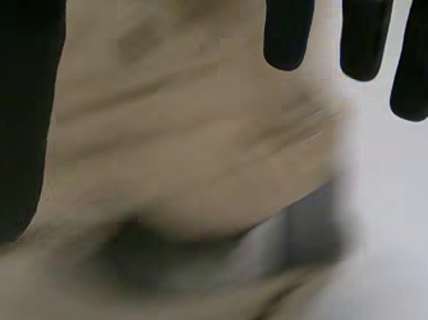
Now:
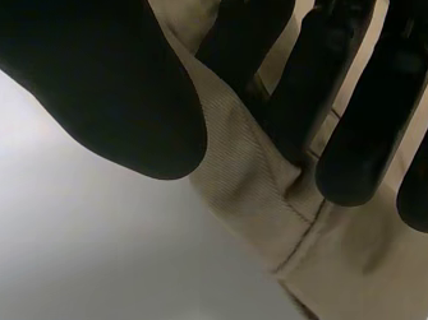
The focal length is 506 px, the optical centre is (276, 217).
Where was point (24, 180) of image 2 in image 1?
out of view
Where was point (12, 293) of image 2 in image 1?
out of view
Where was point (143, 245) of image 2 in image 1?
out of view
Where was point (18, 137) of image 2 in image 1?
out of view
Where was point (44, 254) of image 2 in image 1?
out of view
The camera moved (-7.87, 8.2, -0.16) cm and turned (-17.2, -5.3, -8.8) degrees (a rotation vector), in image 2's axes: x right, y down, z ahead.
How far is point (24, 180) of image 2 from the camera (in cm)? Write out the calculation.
Same point in image 1: out of view, so can't triangulate
Depth by eye: about 17.9 cm
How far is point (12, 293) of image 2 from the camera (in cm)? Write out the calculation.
Same point in image 1: out of view, so can't triangulate
Depth by eye: about 16.6 cm
